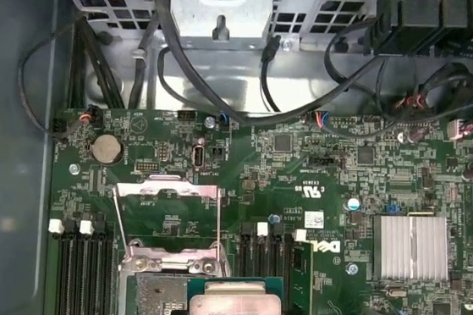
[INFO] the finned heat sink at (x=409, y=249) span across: 4.8 cm
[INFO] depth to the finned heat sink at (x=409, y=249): 21.7 cm
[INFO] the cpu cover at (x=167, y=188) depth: 23.4 cm
